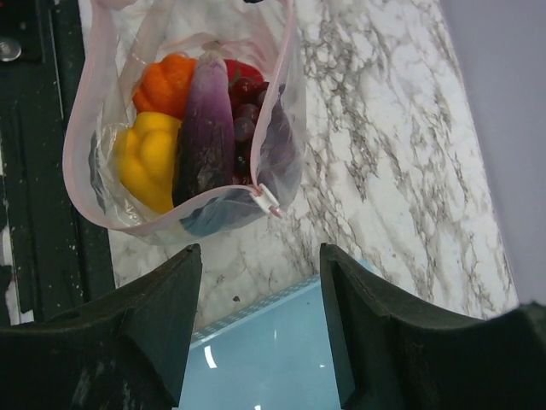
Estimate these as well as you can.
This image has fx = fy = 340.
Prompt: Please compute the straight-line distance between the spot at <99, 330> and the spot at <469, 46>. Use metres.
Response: approx 0.850 metres

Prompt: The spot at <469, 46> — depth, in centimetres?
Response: Somewhere near 69.3 centimetres.

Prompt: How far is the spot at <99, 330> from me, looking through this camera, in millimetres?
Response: The depth is 62 millimetres.

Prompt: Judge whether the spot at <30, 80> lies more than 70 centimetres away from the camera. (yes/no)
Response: No.

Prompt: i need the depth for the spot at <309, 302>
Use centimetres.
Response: 47.5 centimetres from the camera.

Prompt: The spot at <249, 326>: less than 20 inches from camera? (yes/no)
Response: Yes.

